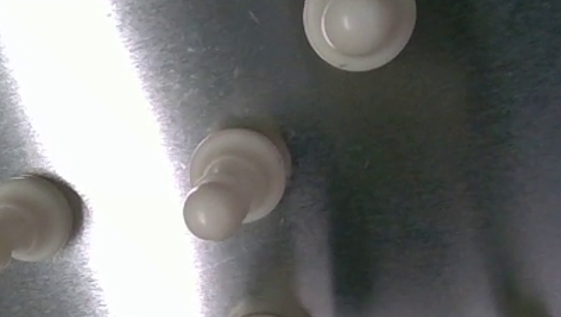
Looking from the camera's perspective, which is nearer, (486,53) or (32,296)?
(486,53)

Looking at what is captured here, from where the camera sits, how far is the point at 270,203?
97mm

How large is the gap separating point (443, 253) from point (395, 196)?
0.013 metres

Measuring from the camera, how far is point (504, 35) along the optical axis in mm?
92

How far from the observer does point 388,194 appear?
0.100 meters

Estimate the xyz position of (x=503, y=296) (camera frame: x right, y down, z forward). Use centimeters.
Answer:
(3.8, 2.4, 10.2)

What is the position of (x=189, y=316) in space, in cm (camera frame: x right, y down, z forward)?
(-1.7, 3.0, 11.1)

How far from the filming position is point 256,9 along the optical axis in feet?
0.311

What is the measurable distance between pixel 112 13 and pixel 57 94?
17mm

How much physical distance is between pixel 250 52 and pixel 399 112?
0.025 meters

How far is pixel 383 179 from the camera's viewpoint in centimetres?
9.9

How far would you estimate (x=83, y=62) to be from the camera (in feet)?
0.330

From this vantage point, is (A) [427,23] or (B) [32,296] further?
(B) [32,296]

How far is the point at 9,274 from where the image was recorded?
114mm

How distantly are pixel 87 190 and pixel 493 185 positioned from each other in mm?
70

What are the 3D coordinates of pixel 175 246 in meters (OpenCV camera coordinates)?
(-0.019, 0.016, 0.107)

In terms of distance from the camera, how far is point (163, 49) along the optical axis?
0.098m

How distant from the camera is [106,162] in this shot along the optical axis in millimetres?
105

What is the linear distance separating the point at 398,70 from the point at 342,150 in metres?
0.015

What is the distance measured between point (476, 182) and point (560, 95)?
0.058ft
